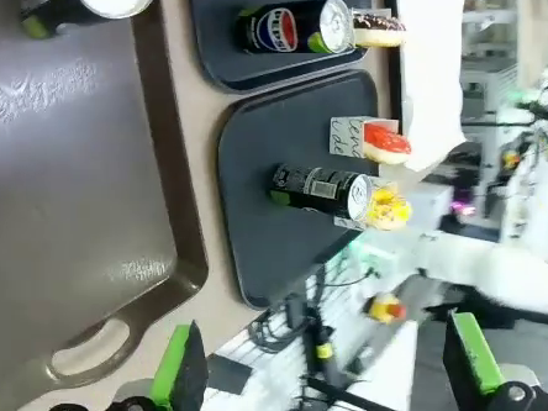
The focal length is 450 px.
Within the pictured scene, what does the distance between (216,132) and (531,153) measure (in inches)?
110.33

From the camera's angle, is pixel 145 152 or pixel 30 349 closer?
pixel 30 349

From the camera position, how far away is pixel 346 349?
115.2 centimetres

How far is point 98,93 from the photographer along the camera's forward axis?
0.342 m

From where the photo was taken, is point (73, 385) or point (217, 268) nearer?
point (73, 385)

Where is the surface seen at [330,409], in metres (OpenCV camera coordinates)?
(0.134, 0.512, 1.040)

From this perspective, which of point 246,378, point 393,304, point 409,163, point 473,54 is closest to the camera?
point 409,163

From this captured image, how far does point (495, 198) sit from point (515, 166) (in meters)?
0.297

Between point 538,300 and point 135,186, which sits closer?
point 135,186

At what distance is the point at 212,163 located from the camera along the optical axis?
1.519ft

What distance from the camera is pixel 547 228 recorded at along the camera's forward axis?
261.2 centimetres

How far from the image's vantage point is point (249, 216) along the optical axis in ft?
1.707

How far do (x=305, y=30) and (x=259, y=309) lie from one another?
0.338 m

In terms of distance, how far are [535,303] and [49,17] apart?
0.952 m

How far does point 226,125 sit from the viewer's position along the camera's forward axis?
18.00 inches

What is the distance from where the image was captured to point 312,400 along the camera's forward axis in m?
1.038

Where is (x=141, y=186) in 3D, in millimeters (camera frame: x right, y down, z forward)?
(-121, -16, 395)

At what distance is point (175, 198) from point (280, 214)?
17.9 centimetres

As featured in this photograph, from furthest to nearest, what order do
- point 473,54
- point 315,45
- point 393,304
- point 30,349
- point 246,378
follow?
point 473,54 > point 393,304 > point 246,378 > point 315,45 > point 30,349

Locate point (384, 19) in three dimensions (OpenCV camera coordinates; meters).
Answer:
(0.136, -0.232, 0.513)

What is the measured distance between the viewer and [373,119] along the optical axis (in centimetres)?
64.1

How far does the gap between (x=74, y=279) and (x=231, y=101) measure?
0.791ft

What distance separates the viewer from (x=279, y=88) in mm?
519
